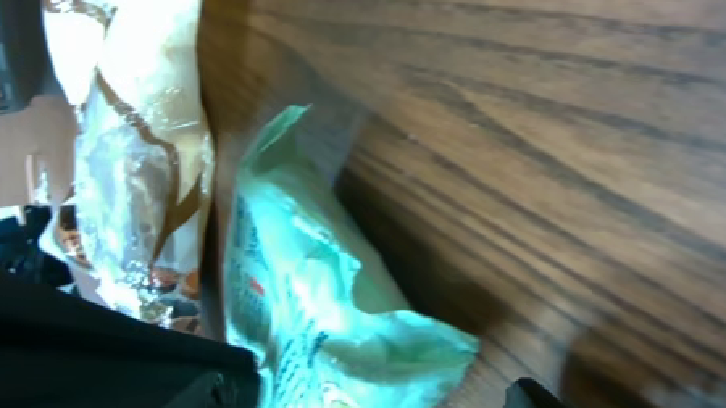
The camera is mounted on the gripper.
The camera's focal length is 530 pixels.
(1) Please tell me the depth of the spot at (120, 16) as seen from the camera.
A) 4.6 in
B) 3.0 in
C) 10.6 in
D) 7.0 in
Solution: D
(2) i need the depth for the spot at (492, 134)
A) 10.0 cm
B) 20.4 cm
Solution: A
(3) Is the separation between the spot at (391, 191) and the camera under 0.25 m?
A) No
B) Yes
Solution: B
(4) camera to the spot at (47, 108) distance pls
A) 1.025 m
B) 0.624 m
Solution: B
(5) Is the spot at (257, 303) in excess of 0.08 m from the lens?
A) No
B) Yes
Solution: B
